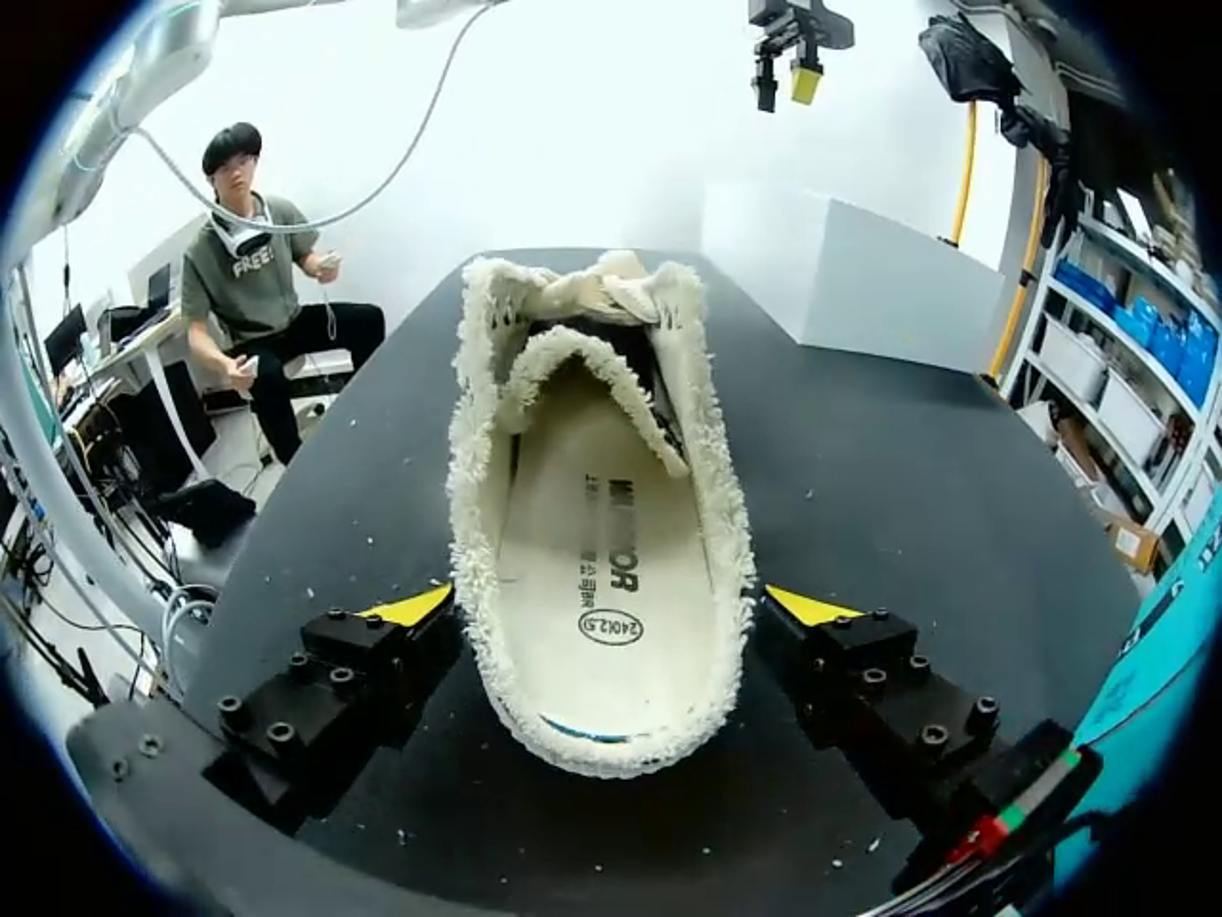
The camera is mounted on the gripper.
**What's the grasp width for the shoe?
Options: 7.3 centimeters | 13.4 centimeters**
7.3 centimeters

